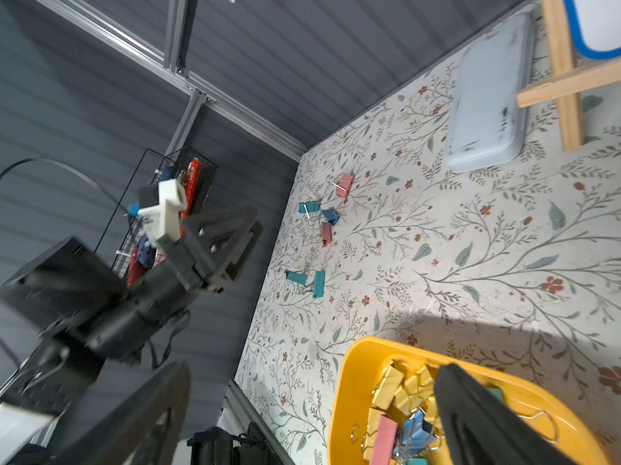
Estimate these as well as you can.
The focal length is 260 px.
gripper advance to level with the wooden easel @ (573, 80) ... 18 cm.
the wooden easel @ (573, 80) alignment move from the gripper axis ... Right 21 cm, up 9 cm.
